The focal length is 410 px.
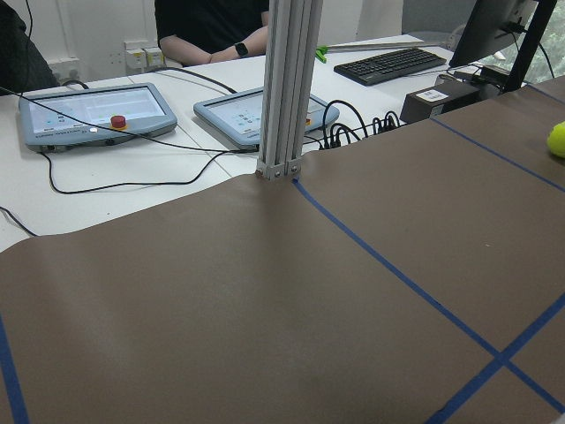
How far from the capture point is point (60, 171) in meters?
0.769

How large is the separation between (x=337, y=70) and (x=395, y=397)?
1102 mm

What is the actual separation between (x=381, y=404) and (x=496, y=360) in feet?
0.455

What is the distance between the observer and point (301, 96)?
0.566 meters

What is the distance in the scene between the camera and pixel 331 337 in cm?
42.1

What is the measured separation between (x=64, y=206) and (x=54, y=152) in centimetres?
18.0

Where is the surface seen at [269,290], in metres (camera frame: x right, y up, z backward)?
(-0.014, -0.086, -0.461)

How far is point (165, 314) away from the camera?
42.2 cm

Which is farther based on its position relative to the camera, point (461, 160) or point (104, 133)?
point (104, 133)

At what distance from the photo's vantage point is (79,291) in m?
0.434

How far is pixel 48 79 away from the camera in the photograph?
3.643 ft

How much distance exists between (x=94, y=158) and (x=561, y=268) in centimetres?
81.0

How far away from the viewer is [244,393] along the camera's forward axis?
367 mm

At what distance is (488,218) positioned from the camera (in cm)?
60.4

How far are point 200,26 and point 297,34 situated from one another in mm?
1147

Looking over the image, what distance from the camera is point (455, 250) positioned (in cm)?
54.2

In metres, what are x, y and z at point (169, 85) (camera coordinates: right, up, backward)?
(-0.303, 0.346, -1.103)

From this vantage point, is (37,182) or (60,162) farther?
(60,162)

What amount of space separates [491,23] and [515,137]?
1.286 feet

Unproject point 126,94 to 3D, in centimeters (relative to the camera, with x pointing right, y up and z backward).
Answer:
(-37.1, 28.4, -97.4)

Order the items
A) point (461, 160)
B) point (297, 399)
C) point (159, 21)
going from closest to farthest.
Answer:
point (297, 399)
point (461, 160)
point (159, 21)

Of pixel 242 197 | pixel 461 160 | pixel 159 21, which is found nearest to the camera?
pixel 242 197

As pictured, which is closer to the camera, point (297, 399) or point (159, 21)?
point (297, 399)
